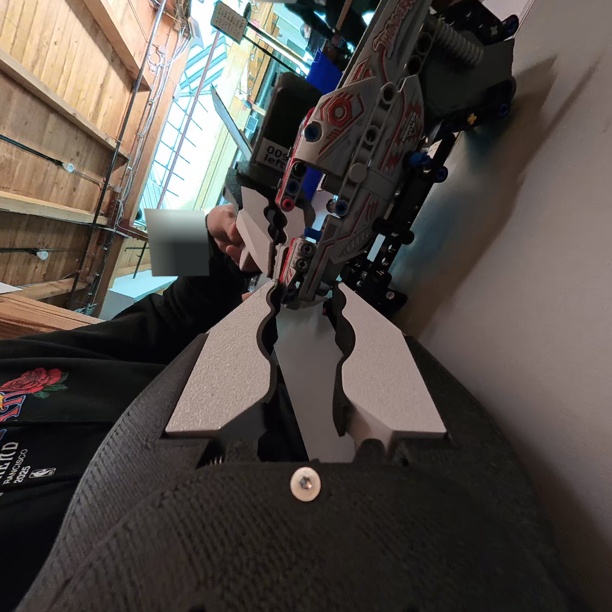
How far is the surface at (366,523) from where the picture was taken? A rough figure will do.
4 cm

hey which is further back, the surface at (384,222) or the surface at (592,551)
the surface at (384,222)

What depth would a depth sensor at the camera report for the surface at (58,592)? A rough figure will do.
4 cm

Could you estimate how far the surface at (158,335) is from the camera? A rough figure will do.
41 cm

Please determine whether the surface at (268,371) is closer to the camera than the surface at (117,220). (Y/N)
Y

